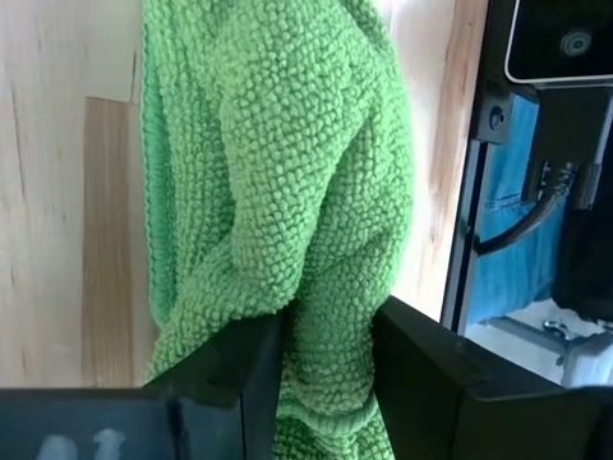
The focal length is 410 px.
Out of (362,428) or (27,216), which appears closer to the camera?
(27,216)

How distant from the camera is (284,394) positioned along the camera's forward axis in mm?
98

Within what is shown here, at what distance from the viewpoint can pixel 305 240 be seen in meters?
0.087

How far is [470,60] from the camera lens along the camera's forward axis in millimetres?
160

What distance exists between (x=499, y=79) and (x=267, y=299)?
5.70 inches

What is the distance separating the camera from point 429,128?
0.150 metres

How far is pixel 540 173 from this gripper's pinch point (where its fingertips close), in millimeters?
124

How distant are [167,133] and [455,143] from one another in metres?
0.114

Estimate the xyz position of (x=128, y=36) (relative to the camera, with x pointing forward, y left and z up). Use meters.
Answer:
(0.080, 0.035, 0.038)

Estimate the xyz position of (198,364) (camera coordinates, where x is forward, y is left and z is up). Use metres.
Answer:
(0.064, 0.017, -0.021)

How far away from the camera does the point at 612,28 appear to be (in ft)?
0.490

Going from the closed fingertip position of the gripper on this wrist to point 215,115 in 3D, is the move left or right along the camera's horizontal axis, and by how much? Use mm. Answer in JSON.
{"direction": "left", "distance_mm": 22}

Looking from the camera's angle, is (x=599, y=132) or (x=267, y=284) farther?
(x=599, y=132)

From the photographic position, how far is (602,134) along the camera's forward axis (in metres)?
0.161

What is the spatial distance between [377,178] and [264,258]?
0.030m

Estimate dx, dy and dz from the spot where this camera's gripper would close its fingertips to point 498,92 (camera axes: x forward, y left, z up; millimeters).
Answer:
(66, -76, 77)

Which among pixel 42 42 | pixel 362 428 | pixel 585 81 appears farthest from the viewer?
pixel 585 81

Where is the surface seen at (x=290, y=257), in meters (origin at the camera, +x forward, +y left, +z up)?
(0.084, 0.003, -0.006)

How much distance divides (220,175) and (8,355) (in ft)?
0.179

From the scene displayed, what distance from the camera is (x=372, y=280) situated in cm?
9.0

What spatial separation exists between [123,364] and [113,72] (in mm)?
63

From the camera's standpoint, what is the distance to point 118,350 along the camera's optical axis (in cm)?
9.0

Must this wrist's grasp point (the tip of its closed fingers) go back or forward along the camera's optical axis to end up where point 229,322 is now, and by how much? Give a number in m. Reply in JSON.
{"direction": "back", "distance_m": 0.027}

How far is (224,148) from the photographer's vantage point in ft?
0.288

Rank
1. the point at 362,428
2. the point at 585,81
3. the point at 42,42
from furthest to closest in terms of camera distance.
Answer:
the point at 585,81 > the point at 362,428 > the point at 42,42
